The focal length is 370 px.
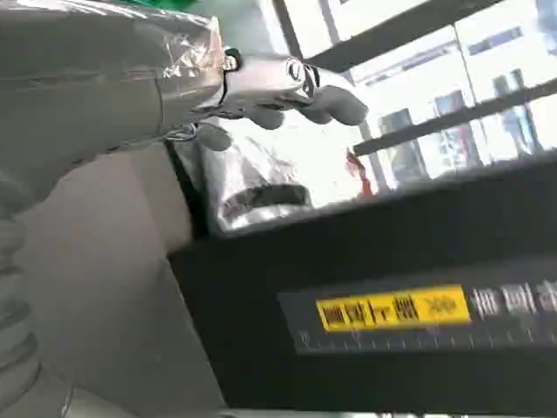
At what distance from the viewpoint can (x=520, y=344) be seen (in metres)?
0.194

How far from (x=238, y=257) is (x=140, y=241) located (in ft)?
0.249

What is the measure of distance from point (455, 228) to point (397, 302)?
0.056m

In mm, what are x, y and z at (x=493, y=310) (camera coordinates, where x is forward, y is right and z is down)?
(196, 114, 54)

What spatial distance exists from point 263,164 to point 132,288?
0.165 meters

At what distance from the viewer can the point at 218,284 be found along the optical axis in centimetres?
28.0

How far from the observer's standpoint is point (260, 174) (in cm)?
35.7

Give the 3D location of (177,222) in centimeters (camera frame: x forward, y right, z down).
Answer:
(31.7, -8.6, 1.1)

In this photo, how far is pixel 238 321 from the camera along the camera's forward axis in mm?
279

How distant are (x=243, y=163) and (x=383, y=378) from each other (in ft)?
0.701

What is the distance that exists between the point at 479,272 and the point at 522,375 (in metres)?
0.063

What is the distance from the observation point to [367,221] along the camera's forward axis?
0.215m

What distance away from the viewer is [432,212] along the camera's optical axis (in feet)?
0.650

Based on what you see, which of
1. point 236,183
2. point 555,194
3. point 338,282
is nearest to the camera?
point 555,194

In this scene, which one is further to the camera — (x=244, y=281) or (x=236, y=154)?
(x=236, y=154)

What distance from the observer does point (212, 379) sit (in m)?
0.306

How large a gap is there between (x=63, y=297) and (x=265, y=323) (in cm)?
13.1

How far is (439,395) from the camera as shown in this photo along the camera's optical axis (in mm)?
223

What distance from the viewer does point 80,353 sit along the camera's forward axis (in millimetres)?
219

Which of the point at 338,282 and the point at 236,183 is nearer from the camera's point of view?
the point at 338,282

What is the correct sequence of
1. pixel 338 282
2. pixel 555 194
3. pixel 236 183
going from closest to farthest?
pixel 555 194
pixel 338 282
pixel 236 183

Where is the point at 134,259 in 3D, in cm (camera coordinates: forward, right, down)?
(26.9, -10.4, 3.7)

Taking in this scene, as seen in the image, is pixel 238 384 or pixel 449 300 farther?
pixel 238 384
